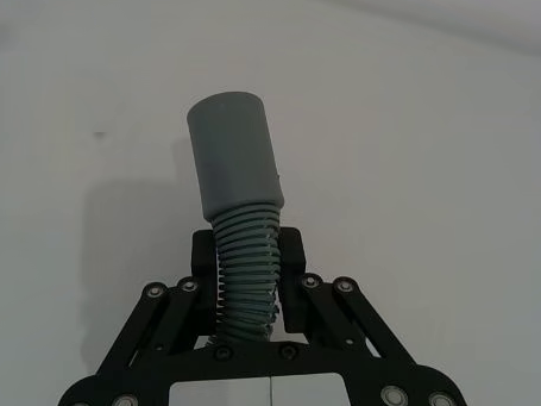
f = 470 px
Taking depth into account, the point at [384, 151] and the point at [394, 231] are 4.7 cm apart.
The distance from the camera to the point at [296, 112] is 24.9 cm.
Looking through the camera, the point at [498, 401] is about 17.4 cm away.
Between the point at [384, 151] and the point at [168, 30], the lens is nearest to the point at [384, 151].
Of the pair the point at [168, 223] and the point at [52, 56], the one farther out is the point at [52, 56].
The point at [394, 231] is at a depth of 20.8 cm.
